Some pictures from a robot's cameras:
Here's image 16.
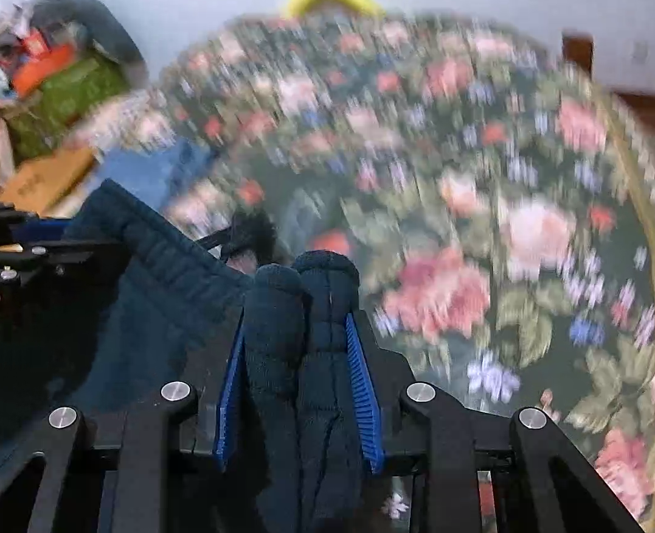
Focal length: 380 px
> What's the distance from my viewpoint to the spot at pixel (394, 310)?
21.3 cm
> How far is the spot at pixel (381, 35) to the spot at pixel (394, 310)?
45.7 cm
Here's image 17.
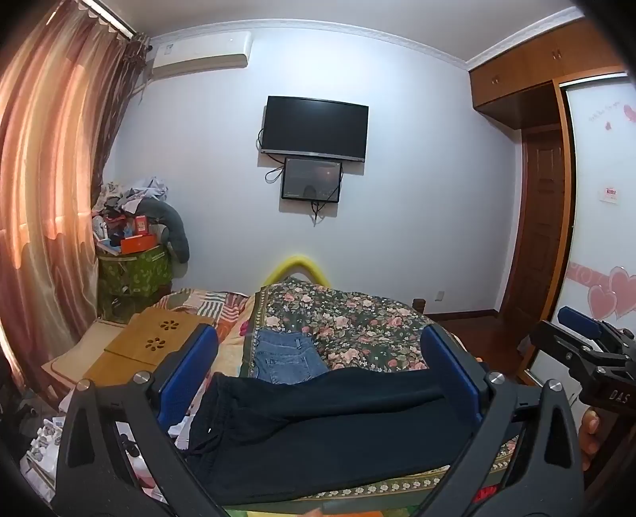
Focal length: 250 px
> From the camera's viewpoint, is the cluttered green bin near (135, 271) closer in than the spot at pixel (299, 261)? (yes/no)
yes
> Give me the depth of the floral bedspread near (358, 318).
92.2 cm
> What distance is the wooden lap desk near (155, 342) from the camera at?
66.0 cm
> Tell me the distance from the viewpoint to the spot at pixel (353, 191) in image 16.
26.1 cm
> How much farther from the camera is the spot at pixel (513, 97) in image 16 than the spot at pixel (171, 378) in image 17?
22.6 cm
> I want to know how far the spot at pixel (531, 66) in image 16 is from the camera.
31.6 cm
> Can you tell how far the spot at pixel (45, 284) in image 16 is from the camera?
12.4 cm
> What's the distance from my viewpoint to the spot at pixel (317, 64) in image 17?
144.3 cm
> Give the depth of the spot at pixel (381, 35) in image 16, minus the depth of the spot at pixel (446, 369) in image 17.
39.0 cm
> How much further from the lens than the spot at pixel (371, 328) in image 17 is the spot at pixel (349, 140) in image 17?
69.7 cm
